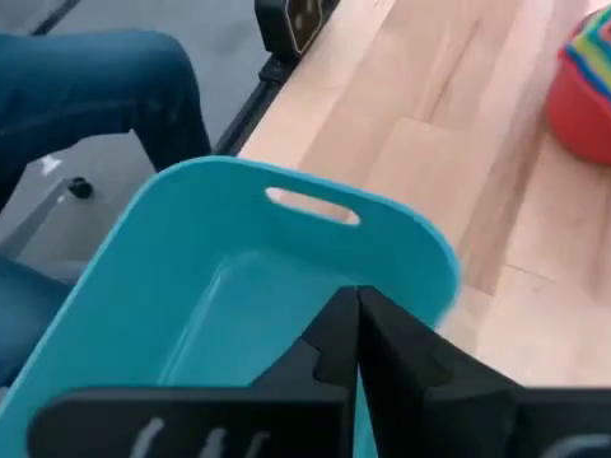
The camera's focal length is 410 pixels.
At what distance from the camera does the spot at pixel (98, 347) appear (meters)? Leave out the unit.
0.188
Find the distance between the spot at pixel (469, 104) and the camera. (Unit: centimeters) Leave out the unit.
28.1
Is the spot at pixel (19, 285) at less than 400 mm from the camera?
no
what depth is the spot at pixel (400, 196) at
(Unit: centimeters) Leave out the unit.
25.8
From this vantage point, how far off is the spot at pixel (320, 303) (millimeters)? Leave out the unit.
234
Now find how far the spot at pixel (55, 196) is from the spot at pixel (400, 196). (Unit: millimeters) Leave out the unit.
1412
